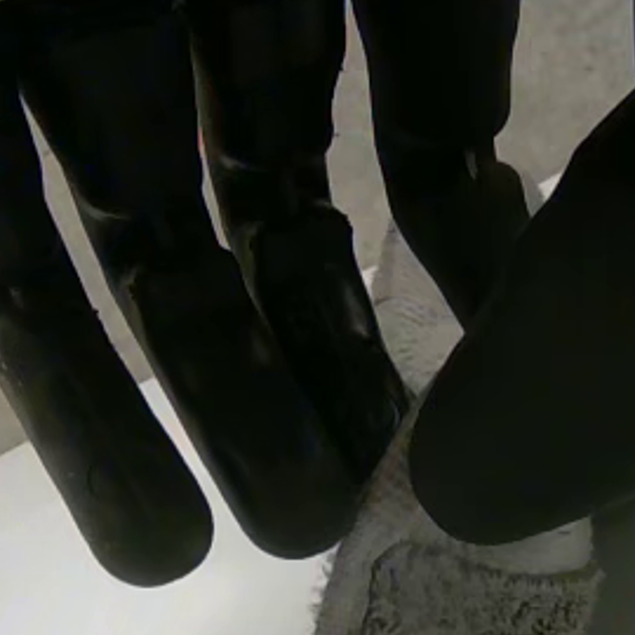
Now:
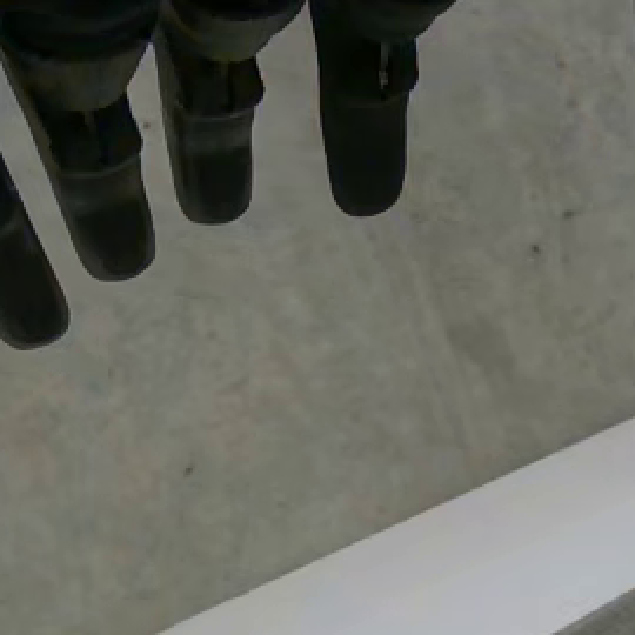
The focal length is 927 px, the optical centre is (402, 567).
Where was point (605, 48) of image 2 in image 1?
out of view
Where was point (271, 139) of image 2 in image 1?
out of view
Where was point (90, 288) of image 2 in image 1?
hidden
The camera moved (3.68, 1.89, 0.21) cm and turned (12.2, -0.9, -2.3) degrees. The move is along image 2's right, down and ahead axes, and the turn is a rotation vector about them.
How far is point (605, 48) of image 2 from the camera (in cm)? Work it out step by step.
Same point in image 1: out of view, so can't triangulate
Estimated depth ≈ 69.3 cm
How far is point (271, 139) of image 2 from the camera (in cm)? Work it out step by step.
Same point in image 1: out of view, so can't triangulate
Estimated depth ≈ 63.9 cm
